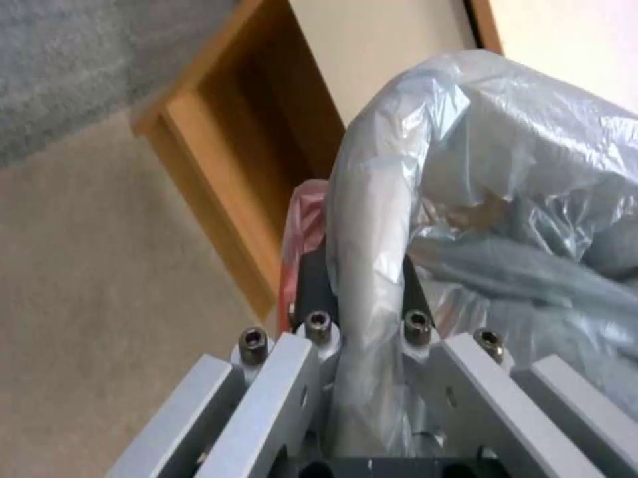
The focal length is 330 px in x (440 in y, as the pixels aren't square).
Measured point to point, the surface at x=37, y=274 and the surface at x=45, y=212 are 0.052 metres apart.
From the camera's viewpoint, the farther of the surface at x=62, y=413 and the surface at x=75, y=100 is the surface at x=75, y=100.
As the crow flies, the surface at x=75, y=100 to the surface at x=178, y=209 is 0.157 metres.
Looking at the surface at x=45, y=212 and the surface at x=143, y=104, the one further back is the surface at x=143, y=104.
